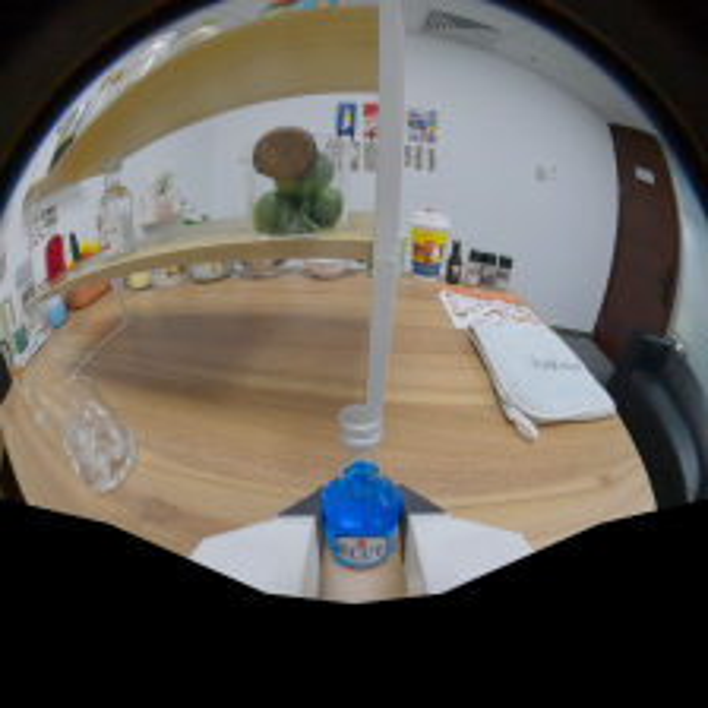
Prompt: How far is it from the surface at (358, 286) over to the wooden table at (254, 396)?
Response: 34.2 cm

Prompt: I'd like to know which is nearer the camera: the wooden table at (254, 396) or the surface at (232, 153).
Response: the wooden table at (254, 396)

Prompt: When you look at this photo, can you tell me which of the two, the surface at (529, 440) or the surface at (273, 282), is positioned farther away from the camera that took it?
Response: the surface at (273, 282)

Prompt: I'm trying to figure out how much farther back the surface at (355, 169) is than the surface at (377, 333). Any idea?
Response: 140.4 cm

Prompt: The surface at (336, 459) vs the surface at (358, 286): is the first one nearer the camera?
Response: yes

